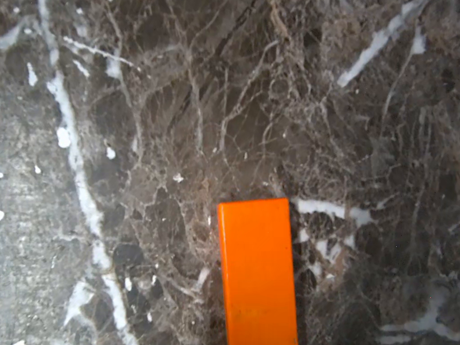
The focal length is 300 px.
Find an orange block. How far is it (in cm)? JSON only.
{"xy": [253, 222], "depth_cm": 13.0}
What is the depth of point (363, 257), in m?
0.141
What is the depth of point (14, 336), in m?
0.133
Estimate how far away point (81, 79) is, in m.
0.131
